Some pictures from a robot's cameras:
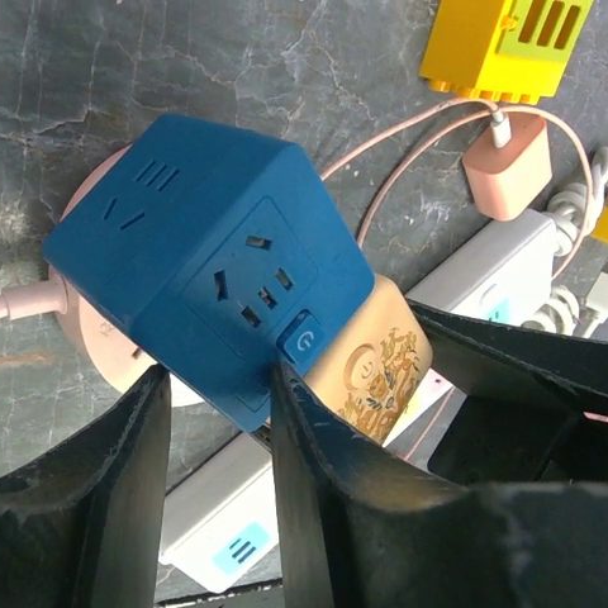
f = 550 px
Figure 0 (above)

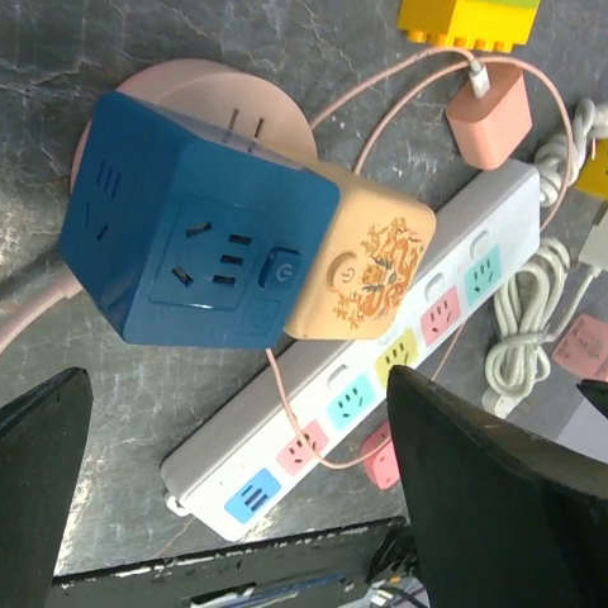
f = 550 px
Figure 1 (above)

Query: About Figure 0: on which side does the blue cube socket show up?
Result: Left
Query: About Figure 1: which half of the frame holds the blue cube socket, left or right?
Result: Left
